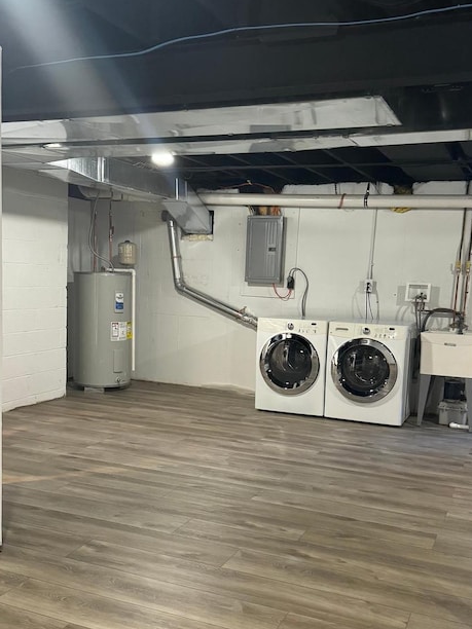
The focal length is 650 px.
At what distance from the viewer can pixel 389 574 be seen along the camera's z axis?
113 inches

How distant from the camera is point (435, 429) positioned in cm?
567

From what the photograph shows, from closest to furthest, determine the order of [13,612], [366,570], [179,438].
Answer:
1. [13,612]
2. [366,570]
3. [179,438]

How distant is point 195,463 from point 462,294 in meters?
3.19

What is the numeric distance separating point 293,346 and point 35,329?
2401 millimetres

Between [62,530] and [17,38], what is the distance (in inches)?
94.4

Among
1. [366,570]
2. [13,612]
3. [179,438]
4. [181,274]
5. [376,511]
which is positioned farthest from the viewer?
[181,274]

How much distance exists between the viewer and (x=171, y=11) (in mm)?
2984

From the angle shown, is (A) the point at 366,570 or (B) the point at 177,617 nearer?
(B) the point at 177,617

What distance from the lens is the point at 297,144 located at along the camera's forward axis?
395 cm

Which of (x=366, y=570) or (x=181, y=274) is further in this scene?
(x=181, y=274)

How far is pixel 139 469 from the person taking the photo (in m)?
4.21

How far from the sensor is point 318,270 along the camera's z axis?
6.70 meters

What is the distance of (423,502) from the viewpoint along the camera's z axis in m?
3.82

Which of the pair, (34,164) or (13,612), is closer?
(13,612)

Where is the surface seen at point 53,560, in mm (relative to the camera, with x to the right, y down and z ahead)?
(-820, 1108, 2860)

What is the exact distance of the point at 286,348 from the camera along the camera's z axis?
607 cm

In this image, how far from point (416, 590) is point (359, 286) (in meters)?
4.11

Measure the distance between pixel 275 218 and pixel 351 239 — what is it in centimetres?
79

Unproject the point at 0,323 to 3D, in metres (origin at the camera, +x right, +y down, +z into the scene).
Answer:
(-1.06, 0.04, 2.91)

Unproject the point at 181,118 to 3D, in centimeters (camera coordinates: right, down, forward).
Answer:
(-28, -99, 339)

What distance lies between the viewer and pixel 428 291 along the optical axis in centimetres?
625

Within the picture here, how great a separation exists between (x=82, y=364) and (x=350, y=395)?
2.78 meters
